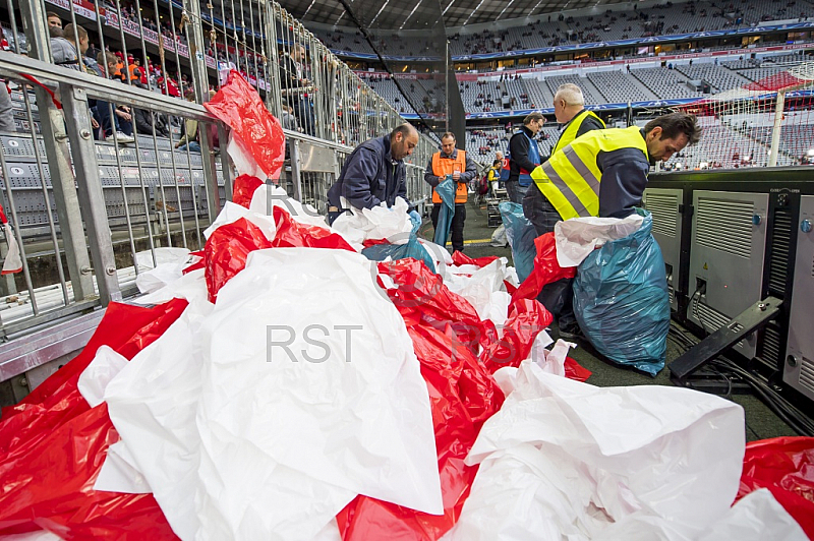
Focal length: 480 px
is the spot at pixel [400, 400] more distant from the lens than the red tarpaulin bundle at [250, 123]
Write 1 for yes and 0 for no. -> 0
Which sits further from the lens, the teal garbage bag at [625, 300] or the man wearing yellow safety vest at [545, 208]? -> the man wearing yellow safety vest
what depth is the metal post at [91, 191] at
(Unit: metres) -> ~1.99 meters
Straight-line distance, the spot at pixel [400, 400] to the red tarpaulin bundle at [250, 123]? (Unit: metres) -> ~1.97 meters
